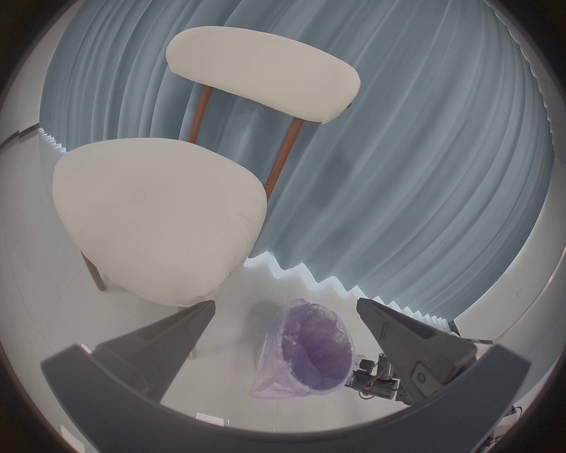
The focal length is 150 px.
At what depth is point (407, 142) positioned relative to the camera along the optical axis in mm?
427

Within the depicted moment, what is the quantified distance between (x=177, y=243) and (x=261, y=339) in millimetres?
513

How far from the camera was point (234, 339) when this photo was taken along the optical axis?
0.428 m

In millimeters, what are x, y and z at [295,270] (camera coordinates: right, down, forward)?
(66, 232, 789)

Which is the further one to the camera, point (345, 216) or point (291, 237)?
point (291, 237)

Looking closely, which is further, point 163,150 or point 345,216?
point 345,216

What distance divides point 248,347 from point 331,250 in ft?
1.790

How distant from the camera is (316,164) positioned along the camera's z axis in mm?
496

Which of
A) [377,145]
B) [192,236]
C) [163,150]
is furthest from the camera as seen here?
[377,145]

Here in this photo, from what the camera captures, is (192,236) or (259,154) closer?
(192,236)

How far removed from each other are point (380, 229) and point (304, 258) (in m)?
0.376

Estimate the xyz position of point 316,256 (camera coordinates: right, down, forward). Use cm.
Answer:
(16.6, 14.7, 74.0)

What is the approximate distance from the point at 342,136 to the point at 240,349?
2.574ft

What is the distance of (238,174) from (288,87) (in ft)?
0.748

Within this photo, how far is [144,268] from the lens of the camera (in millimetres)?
96

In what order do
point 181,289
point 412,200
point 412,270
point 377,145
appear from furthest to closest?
point 412,270, point 412,200, point 377,145, point 181,289

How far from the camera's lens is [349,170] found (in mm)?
492

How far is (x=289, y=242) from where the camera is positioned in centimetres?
70.4

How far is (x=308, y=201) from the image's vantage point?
0.581m

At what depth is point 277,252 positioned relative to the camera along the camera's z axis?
73.7cm

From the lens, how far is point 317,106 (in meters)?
0.262

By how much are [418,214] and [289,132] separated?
652 mm

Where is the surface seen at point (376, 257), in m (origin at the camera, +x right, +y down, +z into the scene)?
(0.477, 0.156, 0.703)
